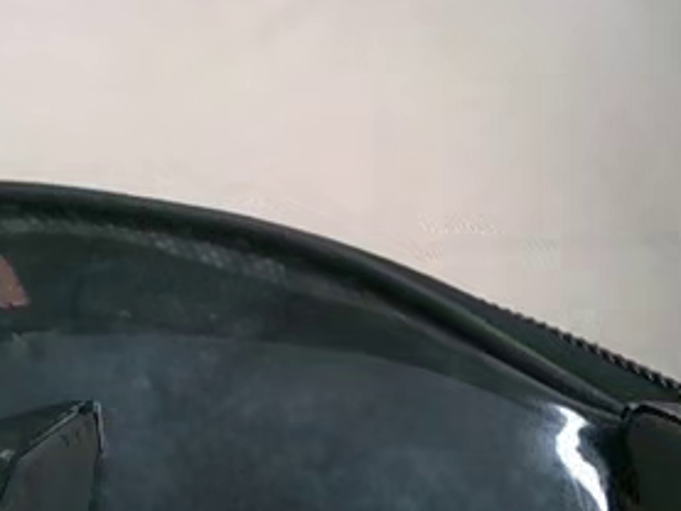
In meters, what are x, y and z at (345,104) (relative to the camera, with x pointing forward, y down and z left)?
(0.158, -0.024, -0.001)

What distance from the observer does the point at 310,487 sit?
10.2 centimetres

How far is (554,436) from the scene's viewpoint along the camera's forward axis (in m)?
0.106

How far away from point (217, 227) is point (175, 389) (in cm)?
2.1

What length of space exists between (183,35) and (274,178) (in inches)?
1.53

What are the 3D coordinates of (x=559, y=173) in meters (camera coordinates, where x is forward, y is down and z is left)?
(0.148, -0.012, -0.032)

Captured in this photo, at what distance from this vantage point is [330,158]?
0.149 metres

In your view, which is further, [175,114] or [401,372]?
[175,114]

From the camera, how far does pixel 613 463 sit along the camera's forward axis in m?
0.104

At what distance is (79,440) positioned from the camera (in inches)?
3.82

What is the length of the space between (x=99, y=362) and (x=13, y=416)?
11mm

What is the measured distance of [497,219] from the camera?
14.1 centimetres

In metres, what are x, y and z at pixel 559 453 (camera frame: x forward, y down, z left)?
(0.105, 0.021, -0.024)

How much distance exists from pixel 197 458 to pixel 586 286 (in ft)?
0.194

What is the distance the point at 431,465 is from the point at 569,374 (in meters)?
0.019

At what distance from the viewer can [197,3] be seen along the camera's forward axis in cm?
17.5

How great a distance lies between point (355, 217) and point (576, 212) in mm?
32

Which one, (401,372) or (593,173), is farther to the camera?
(593,173)

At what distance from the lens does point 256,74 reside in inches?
6.40

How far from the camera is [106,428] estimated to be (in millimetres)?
106
